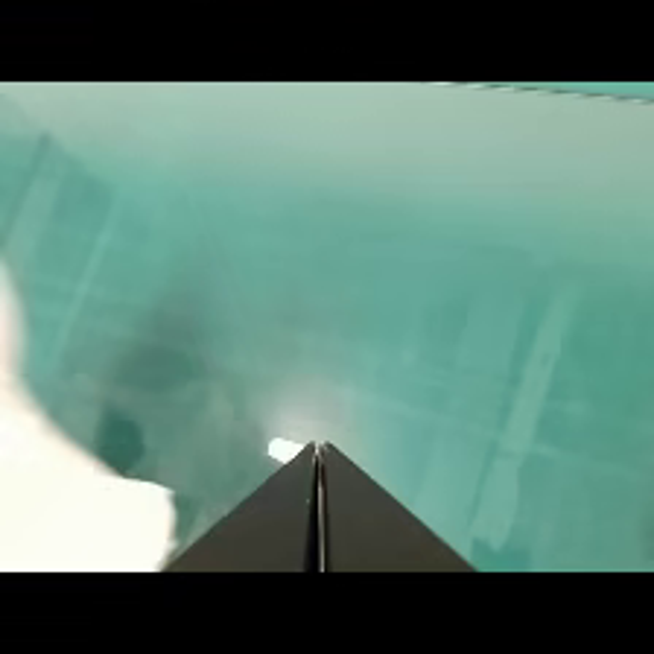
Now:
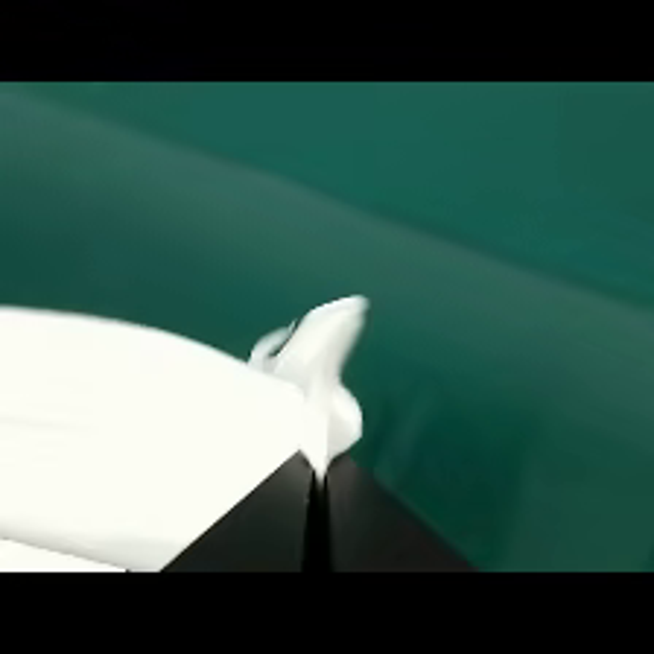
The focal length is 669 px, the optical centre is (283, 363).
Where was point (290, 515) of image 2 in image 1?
on the gripper
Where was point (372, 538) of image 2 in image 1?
on the gripper
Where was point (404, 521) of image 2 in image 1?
on the gripper
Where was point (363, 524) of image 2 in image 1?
on the gripper
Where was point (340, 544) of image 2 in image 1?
on the gripper
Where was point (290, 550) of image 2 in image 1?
on the gripper
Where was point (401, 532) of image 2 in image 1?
on the gripper
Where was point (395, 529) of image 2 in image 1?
on the gripper
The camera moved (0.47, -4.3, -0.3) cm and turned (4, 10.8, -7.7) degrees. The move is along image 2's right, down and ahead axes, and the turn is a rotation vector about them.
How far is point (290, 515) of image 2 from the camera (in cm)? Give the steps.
In image 1: it moves with the camera, so can't triangulate
Depth by eye: about 12.4 cm
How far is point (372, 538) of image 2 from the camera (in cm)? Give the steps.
In image 1: it moves with the camera, so can't triangulate
Depth by eye: about 11.3 cm
